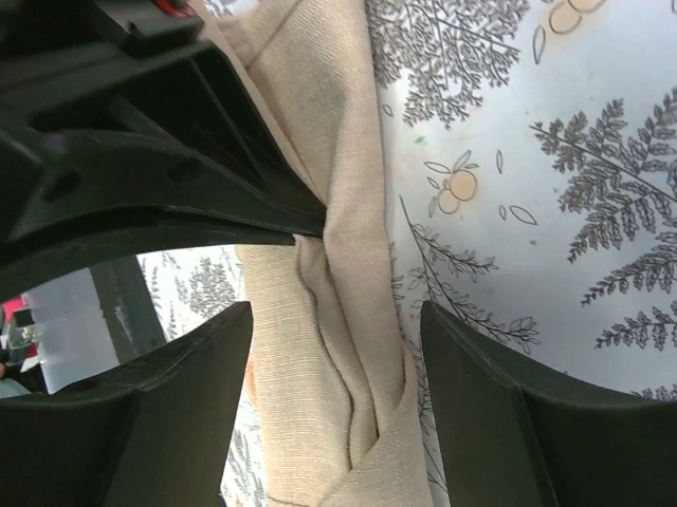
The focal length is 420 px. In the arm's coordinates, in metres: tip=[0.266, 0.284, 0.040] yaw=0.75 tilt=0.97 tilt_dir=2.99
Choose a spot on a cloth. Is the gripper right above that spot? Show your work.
Cloth: at (334, 377)
Spot straight below the gripper: (355, 304)
Offset right in the image ≈ -0.010 m
Offset up in the image ≈ -0.033 m
Image right, in the arm's axes = (cos(yaw), sin(yaw)) = (cos(0.75), sin(0.75)) = (0.732, 0.682)
Image up, in the arm's axes = (-sin(yaw), cos(yaw)) = (-0.682, 0.732)
Move = offset right × image right + offset up × image up = -0.010 × (0.732, 0.682) + (-0.033) × (-0.682, 0.732) = (0.015, -0.031) m
Goal = tip + move = (0.266, 0.284) + (0.015, -0.031) = (0.281, 0.253) m
Distance to move = √(0.015² + (-0.031)²) = 0.034 m
Lined up (within 0.02 m)? 0.034 ≥ 0.02, so no
